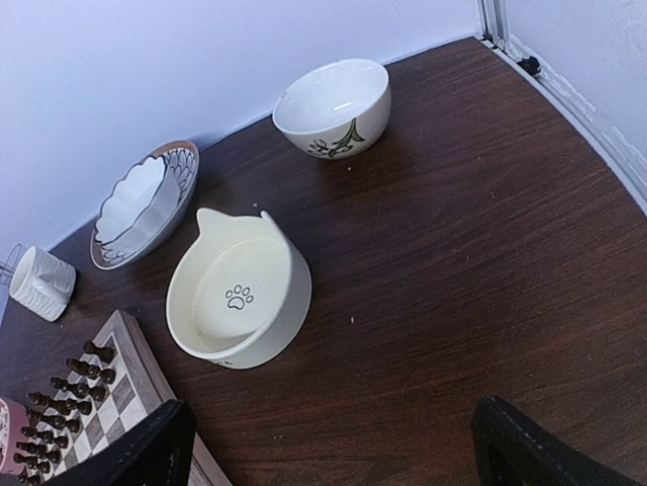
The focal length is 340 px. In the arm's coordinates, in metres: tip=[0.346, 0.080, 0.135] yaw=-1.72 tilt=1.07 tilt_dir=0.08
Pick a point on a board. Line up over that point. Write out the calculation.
Board: pixel (140, 389)
Spot straight below the gripper: (413, 434)
Gap right in the picture: about -0.228 m
Gap up in the picture: about 0.031 m
Picture right, in the arm's axes = (cos(yaw), sin(yaw)) = (cos(-1.72), sin(-1.72)) = (-0.149, -0.989)
Picture up, in the arm's axes = (-sin(yaw), cos(yaw)) = (0.989, -0.149)
Move = gap right * picture right + gap up * picture up = -0.228 * (-0.149, -0.989) + 0.031 * (0.989, -0.149) = (0.065, 0.221) m
Target = tip + move = (0.346, 0.080) + (0.065, 0.221) = (0.411, 0.301) m
Distance to move = sqrt(0.065^2 + 0.221^2) = 0.230 m
Lined up already (within 0.02 m)? 0.230 >= 0.02, so no
